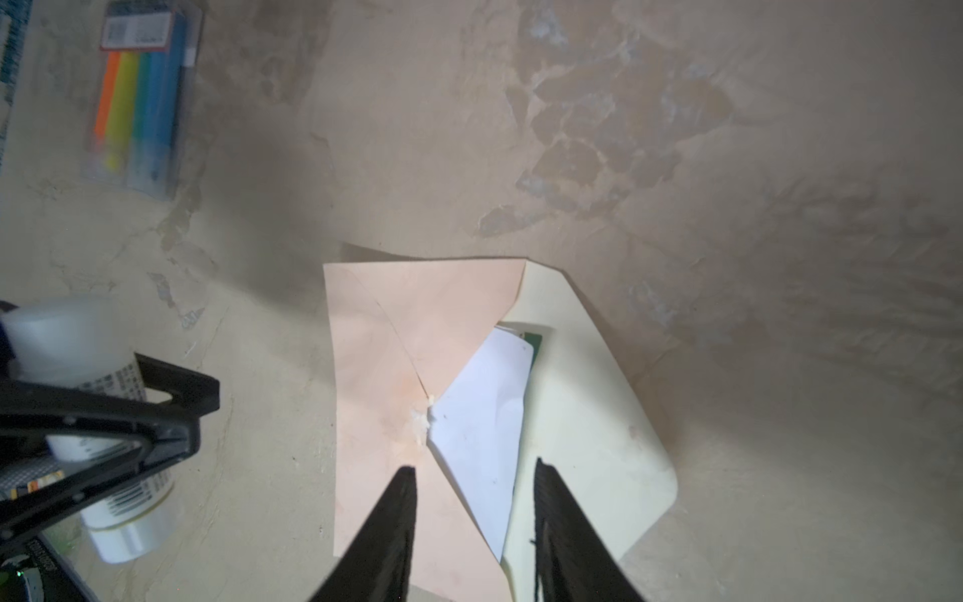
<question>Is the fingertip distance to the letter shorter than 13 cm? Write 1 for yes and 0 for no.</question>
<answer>1</answer>
